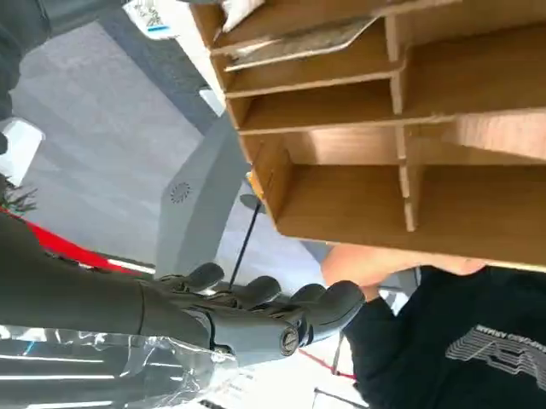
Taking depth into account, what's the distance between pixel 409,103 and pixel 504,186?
87 millimetres

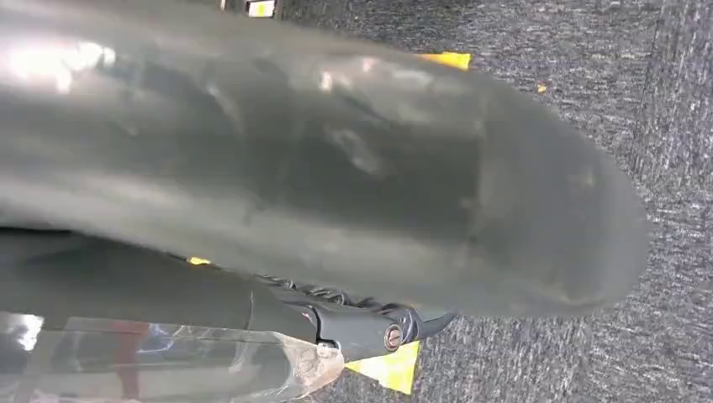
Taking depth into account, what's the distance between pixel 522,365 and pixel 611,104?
514 millimetres

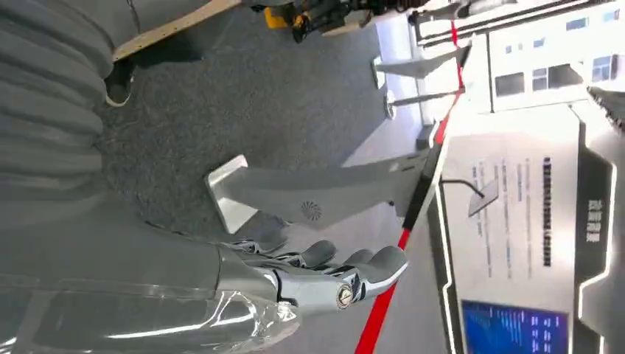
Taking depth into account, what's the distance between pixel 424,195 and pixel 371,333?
468 millimetres

